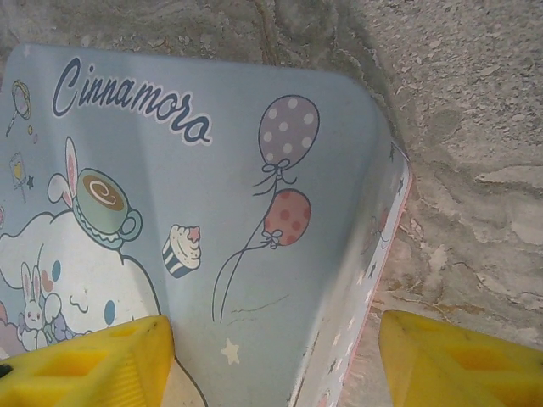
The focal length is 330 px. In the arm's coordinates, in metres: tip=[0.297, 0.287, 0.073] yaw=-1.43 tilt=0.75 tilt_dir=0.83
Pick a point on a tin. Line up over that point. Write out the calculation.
Tin: pixel (212, 170)
Spot straight below the gripper: (276, 329)
Error right in the image ~ -0.010 m
Error up in the image ~ 0.044 m
Image right, in the arm's axes = (cos(yaw), sin(yaw)) = (cos(-1.43), sin(-1.43)) = (0.140, -0.990)
Image up, in the arm's axes = (-sin(yaw), cos(yaw)) = (0.990, 0.140)
Move = error right * image right + error up * image up = -0.010 * (0.140, -0.990) + 0.044 * (0.990, 0.140) = (0.042, 0.016) m
New position = tip + move = (0.297, 0.287) + (0.042, 0.016) = (0.339, 0.303) m
Distance to move = sqrt(0.042**2 + 0.016**2) = 0.045 m
Already lined up (within 0.02 m)? 0.045 >= 0.02, so no
